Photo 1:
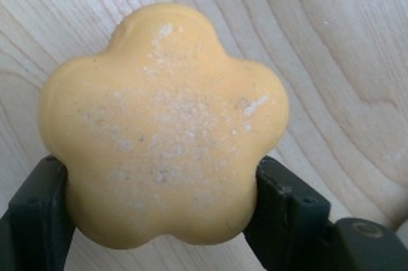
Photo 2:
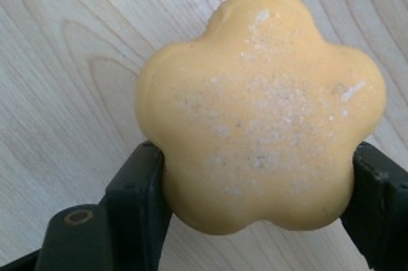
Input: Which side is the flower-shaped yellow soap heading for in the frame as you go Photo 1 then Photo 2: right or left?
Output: right
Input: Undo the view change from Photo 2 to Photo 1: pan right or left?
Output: left
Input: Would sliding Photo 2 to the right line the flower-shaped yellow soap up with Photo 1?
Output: no
